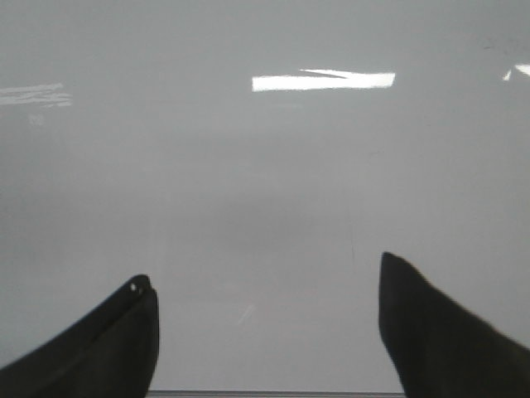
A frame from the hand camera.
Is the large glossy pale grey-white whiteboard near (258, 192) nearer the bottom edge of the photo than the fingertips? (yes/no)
no
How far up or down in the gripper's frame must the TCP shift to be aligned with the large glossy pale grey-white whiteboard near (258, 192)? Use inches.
down by 2.7 inches
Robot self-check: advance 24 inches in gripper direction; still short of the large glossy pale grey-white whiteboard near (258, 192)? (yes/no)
no
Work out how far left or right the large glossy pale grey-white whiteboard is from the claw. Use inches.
left by 0.3 inches
